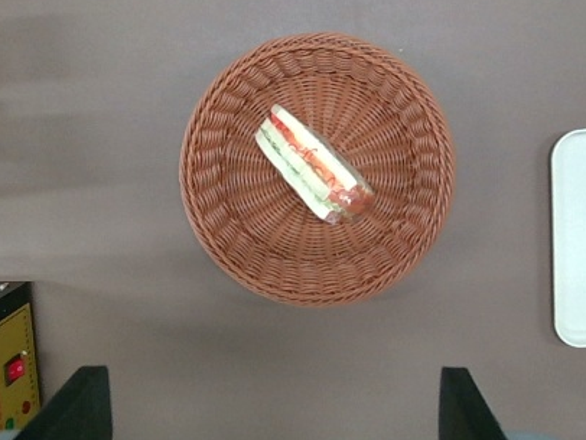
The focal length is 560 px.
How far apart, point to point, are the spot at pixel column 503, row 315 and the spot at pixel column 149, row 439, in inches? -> 17.6
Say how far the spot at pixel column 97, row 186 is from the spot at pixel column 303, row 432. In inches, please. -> 14.8
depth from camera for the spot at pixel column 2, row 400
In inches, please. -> 23.9
